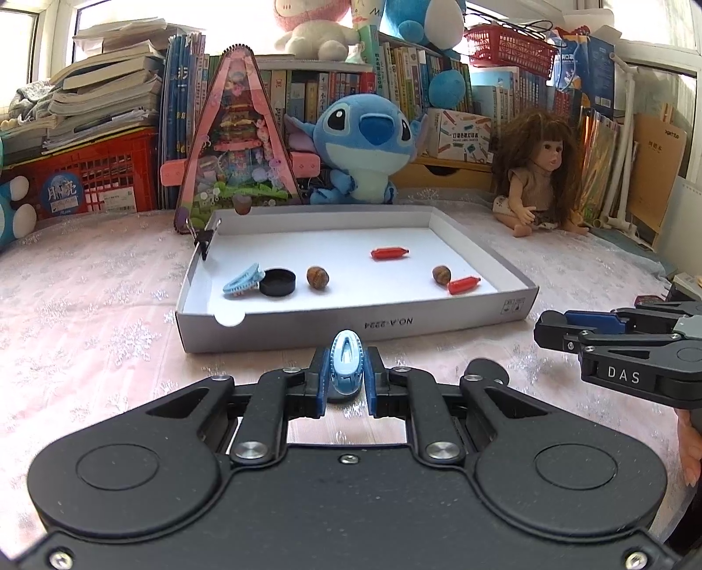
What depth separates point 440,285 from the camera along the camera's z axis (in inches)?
12.58

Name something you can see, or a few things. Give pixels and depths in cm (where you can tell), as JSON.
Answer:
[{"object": "box", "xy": [518, 303], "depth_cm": 26.2}, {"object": "blue hair clip", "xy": [347, 366]}, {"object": "black lid", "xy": [277, 282], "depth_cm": 28.2}]

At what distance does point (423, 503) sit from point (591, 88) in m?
0.91

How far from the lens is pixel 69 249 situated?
32.2 centimetres

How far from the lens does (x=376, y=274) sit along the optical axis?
326mm

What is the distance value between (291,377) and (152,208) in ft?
1.55

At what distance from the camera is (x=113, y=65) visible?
0.31 metres

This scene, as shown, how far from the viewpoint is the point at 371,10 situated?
0.46 meters

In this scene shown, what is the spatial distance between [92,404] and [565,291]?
0.47 metres

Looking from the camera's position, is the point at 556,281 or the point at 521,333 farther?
the point at 556,281

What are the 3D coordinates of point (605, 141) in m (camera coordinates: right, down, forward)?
(0.620, -0.324, 0.559)

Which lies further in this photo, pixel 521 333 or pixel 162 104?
pixel 162 104

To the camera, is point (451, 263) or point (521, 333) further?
point (451, 263)

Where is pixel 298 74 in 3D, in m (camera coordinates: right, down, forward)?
(-0.084, -0.337, 0.469)

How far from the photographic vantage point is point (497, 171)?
543 millimetres

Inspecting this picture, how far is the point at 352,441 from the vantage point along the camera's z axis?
0.16m

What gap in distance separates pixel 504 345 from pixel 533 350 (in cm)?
2.8

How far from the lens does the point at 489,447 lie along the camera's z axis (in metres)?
0.06
